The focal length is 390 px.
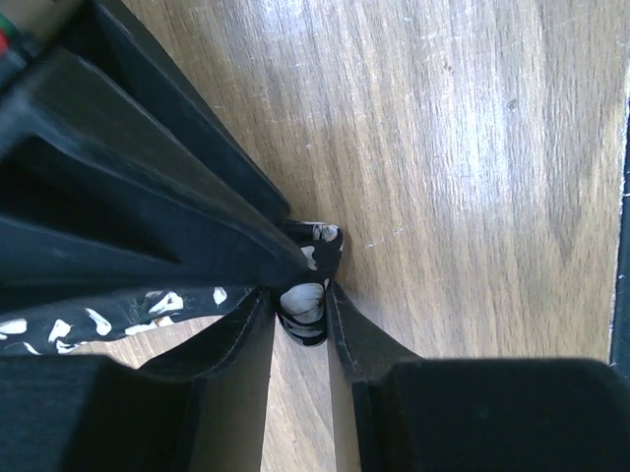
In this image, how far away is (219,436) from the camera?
0.207 ft

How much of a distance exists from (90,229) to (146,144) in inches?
1.00

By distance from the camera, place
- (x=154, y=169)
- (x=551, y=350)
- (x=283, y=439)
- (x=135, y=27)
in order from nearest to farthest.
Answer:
1. (x=154, y=169)
2. (x=135, y=27)
3. (x=551, y=350)
4. (x=283, y=439)

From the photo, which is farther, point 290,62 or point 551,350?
point 551,350

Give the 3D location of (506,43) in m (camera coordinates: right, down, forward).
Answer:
(0.057, -0.059, 0.115)

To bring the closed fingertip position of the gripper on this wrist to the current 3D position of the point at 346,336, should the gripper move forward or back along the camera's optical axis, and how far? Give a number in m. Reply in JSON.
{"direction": "back", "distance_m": 0.060}

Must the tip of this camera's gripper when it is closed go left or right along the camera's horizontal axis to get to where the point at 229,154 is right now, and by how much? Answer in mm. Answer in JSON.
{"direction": "left", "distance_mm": 20}

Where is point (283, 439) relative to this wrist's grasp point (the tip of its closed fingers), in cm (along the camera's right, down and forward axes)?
(-1.0, 7.7, 3.7)

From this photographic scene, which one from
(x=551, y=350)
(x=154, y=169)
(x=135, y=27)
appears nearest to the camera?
(x=154, y=169)

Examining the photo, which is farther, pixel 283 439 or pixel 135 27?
pixel 283 439

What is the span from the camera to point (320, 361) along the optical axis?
166 mm

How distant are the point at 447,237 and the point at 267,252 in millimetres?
69

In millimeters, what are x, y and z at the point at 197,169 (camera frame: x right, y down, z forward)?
(-26, -16, 85)

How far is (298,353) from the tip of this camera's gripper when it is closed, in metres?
0.03

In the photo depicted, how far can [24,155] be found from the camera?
72 mm

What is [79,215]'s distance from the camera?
0.08 metres

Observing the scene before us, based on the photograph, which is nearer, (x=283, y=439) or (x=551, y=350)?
(x=551, y=350)

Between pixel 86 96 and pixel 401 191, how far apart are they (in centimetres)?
9.8

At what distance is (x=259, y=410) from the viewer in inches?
3.88

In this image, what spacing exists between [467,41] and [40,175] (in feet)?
0.39

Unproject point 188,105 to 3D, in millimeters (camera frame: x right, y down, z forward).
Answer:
(-35, -36, 103)

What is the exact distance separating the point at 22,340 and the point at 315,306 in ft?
0.39

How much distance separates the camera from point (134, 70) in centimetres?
9.5

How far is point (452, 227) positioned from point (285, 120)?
6.9cm

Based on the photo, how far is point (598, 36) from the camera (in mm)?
111

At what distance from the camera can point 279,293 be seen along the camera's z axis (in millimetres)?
129

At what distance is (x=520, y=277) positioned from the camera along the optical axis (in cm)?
14.0
